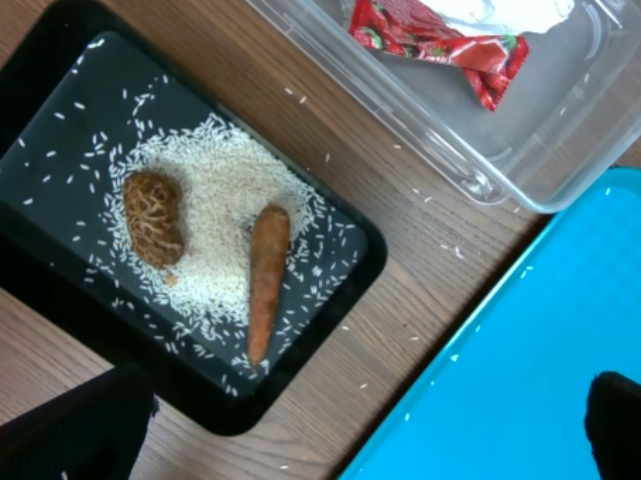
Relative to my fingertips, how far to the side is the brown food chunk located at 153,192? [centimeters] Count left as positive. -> 14.6
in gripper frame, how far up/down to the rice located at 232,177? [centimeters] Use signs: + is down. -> 4.2
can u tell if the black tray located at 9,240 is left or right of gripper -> left
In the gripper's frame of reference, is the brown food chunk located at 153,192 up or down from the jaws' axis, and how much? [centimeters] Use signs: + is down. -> 4.3
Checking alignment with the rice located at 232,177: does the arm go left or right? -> left
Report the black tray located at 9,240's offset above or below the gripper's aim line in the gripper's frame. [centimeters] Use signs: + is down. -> 8.1
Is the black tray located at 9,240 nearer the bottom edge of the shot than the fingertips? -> no
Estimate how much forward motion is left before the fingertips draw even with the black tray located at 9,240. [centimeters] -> 21.9
